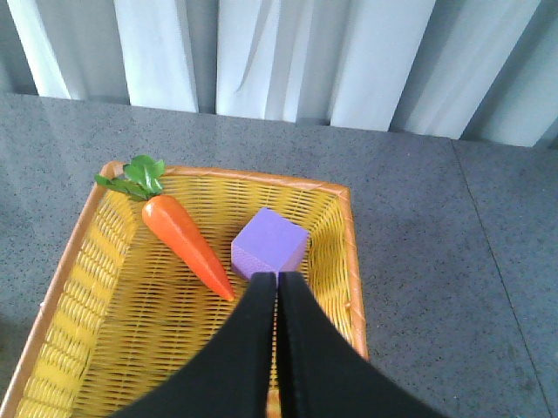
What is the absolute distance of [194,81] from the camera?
0.63 m

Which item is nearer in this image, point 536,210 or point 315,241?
point 315,241

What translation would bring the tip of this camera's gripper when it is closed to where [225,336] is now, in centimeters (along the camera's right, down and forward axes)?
(-1.2, -0.6, -3.6)

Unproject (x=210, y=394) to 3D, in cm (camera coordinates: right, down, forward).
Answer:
(-0.9, 2.8, 6.1)

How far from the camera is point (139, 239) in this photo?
0.50m

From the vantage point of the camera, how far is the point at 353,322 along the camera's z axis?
1.337 ft

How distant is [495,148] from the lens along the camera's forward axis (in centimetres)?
70.1

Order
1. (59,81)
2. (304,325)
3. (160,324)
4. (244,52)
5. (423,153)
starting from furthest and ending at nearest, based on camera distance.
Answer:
(423,153)
(59,81)
(244,52)
(160,324)
(304,325)

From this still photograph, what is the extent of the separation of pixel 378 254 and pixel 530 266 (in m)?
0.20

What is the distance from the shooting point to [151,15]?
1.772ft

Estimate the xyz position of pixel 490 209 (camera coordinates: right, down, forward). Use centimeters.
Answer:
(30.5, 1.5, 61.5)

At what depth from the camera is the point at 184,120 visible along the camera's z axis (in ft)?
2.13

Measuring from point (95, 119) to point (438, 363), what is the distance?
549 mm

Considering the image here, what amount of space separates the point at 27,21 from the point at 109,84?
0.14 metres

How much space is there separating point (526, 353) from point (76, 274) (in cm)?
48.1

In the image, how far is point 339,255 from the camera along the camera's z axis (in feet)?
1.54

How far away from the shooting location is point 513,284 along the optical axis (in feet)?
1.76

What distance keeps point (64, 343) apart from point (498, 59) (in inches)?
24.29

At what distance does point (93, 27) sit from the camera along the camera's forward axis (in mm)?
586

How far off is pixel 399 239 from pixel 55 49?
0.52 meters

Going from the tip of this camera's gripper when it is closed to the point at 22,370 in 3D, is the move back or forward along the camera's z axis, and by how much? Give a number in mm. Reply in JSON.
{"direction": "forward", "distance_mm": 221}

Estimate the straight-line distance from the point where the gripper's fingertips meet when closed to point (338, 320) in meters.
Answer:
0.33

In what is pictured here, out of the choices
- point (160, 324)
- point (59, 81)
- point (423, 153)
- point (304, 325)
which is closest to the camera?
point (304, 325)

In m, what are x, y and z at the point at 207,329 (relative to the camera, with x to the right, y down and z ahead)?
(-0.072, 0.136, 0.447)

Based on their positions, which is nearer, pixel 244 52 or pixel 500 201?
pixel 244 52

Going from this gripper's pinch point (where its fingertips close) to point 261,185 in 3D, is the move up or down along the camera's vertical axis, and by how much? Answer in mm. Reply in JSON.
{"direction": "up", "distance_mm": 48}

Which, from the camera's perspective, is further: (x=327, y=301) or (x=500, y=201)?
(x=500, y=201)
